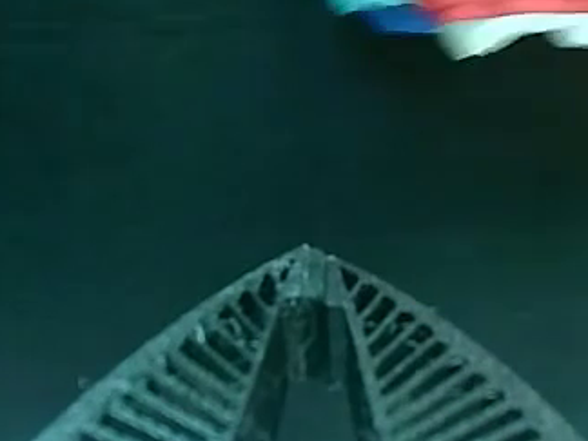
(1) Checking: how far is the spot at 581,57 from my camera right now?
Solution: Maybe 27.8 centimeters.
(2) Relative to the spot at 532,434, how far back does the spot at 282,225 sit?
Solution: Around 18.6 centimeters deeper.
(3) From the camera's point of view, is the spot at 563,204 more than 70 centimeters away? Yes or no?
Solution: no
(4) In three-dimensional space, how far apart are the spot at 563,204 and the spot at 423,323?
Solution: ~18.2 centimeters
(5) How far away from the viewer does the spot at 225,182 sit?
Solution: Roughly 28.1 centimeters from the viewpoint.
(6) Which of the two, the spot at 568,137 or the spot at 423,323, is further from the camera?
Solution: The spot at 568,137.
